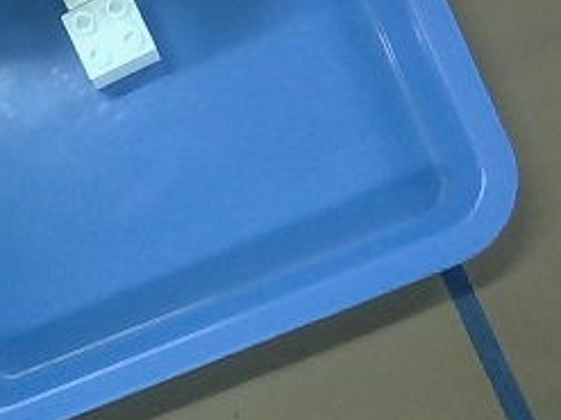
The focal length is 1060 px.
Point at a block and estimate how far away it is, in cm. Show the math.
Position in the image: (110, 37)
Endpoints: (93, 1), (130, 74)
Span in the image = √((130 − 93)² + (74 − 1)²) = 82 px
True span ≈ 3.5 cm
Distance from the camera = focal length × true span ÷ span in the image = 1060 × 3.5 ÷ 82 = 45.2 cm
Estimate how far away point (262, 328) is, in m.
0.432
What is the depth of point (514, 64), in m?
0.456
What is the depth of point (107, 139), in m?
0.474
